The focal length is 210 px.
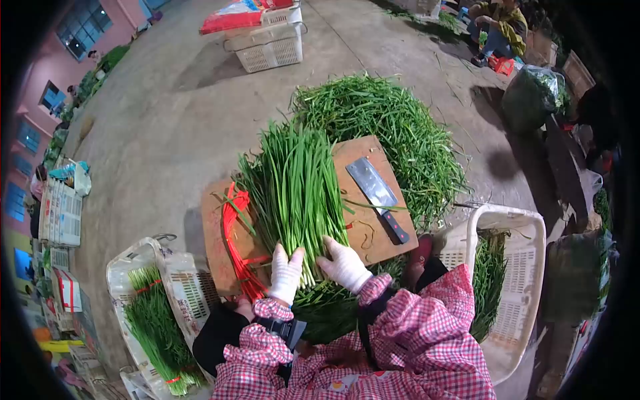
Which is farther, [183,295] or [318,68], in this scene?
[318,68]

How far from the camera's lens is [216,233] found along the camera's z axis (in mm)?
583

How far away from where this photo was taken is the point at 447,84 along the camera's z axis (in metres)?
1.031

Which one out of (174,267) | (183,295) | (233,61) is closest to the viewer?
(183,295)

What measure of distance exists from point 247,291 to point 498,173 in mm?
1343

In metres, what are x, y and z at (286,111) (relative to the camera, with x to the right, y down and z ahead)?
(-0.146, -0.452, 1.043)

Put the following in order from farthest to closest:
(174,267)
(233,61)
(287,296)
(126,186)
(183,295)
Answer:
1. (233,61)
2. (126,186)
3. (174,267)
4. (183,295)
5. (287,296)

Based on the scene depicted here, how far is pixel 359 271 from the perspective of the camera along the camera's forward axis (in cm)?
37.9

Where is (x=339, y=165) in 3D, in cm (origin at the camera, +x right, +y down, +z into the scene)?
(7.7, -8.6, 59.7)

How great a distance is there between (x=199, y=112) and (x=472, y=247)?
5.095ft

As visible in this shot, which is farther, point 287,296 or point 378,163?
point 378,163

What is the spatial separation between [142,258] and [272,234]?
0.803 meters

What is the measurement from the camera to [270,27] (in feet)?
2.741

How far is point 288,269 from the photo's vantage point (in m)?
0.388

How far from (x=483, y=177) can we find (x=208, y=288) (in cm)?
144.2

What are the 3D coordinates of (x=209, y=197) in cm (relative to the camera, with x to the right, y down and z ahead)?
(-34.7, 0.6, 62.3)

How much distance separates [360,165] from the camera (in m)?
0.590

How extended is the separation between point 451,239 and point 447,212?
0.905 ft

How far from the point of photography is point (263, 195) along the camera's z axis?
0.544 metres

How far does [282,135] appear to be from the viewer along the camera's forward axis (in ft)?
1.797

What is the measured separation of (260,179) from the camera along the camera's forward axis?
57.5 cm

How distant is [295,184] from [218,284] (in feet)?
1.247

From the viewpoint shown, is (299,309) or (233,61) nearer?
(299,309)
